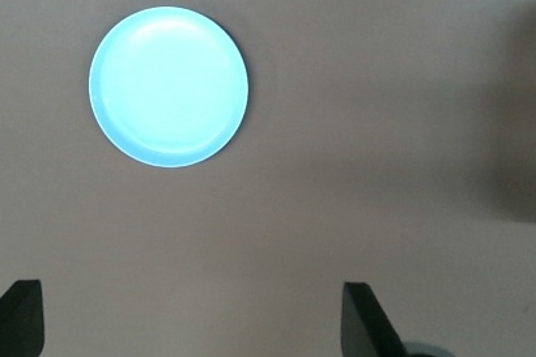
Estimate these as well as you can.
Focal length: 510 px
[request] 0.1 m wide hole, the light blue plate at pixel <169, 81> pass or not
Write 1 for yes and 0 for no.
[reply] 0
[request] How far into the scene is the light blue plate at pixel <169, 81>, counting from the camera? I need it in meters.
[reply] approx. 0.596 m
